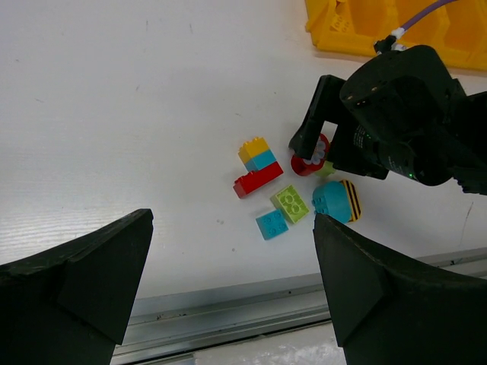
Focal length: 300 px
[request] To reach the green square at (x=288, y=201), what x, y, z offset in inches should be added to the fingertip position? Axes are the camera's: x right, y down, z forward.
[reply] (2.7, 0.2, 10.5)
